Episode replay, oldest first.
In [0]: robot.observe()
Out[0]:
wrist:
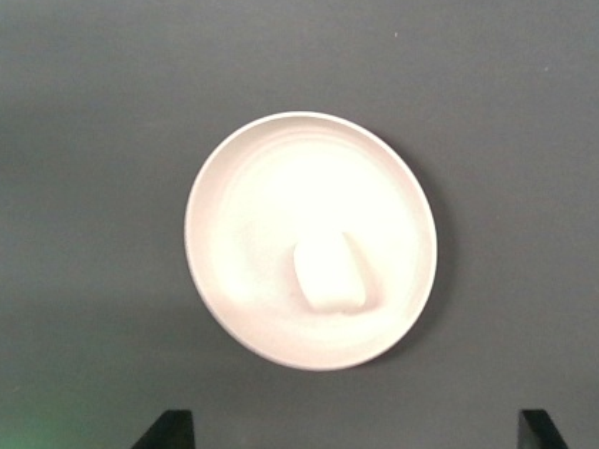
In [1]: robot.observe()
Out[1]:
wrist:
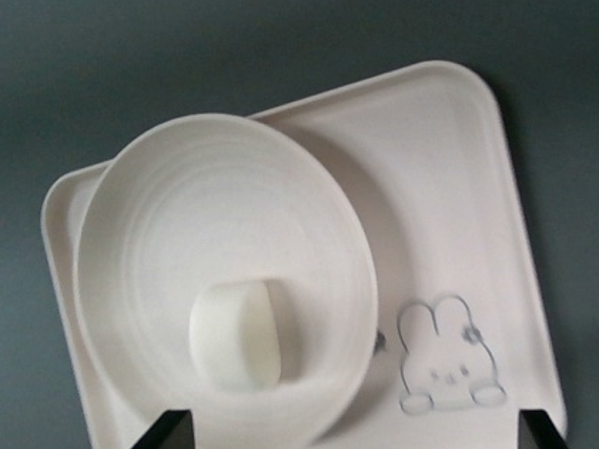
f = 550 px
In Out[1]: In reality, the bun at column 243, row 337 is 2 inches wide.
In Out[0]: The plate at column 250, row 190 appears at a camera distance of 17 inches.
